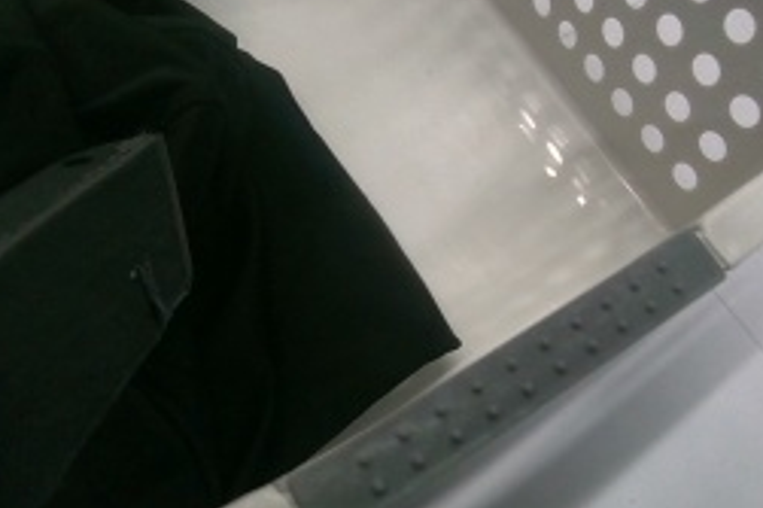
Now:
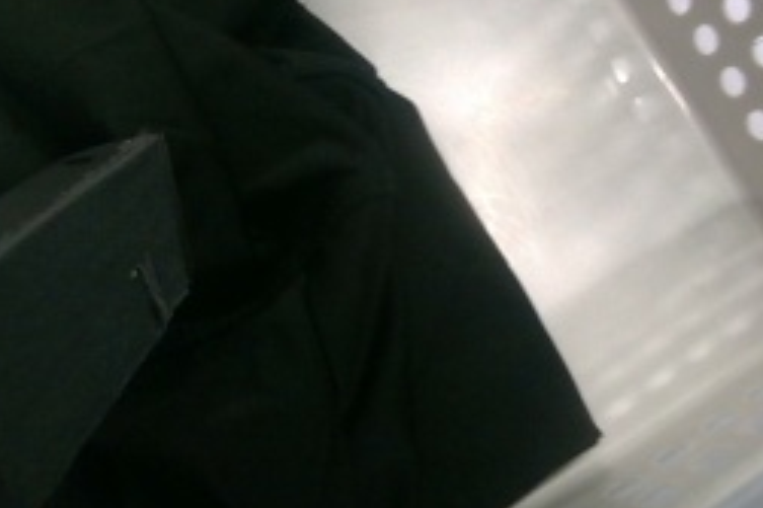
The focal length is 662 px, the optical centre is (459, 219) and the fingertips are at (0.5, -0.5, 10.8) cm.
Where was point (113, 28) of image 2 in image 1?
out of view
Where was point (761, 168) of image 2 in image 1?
[619, 127]
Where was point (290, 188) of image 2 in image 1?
[130, 103]
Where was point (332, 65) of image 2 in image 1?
[189, 24]
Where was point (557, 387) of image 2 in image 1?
[419, 309]
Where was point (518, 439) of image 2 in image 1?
[377, 351]
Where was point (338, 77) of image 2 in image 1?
[193, 32]
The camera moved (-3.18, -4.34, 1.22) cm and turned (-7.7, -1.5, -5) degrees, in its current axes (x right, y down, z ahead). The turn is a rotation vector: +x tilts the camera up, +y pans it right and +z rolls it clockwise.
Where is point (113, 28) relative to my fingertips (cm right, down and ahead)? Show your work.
In image 1: out of view, so can't triangulate
Depth ≈ 12.1 cm
Right of the camera = (x - centre x) · depth / focal length = (113 - 459) · 12.1 / 662 = -6.3 cm
Down from the camera = (y - centre y) · depth / focal length = (28 - 219) · 12.1 / 662 = -3.5 cm
Offset = (right, down, depth) - fingertips = (-6.3, -3.5, 12.1) - (0.5, -0.5, 10.8) = (-6.8, -3.0, 1.3) cm
Would closing now pinch that exact spot? no
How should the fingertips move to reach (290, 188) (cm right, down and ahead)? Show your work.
In image 1: (130, 103)
Lens distortion: small
Without the rotation = (130, 103) rotated by (7.7, 1.5, 5) degrees = (155, -18)
Disparity in y = -18 - 188 = -206 px
Pixels from centre = -18 - 219 = -237 px
Depth = (focal length · move down - pixels from centre · move ahead) / disparity = (662 · (-4.34) - (-237) · 1.22) / (-206) = (-2873.08 - (-289.14)) / (-206) = -2583.94 / (-206) = 12.5 cm
Right of the camera = (x - centre x) · depth / focal length = (290 - 459) · 12.5 / 662 = -3.2 cm
Down from the camera = (y - centre y) · depth / focal length = (188 - 219) · 12.5 / 662 = -0.6 cm
Offset = (right, down, depth) - fingertips = (-3.2, -0.6, 12.5) - (0.5, -0.5, 10.8) = (-3.7, -0.1, 1.7) cm
Would closing now pinch that exact spot? no
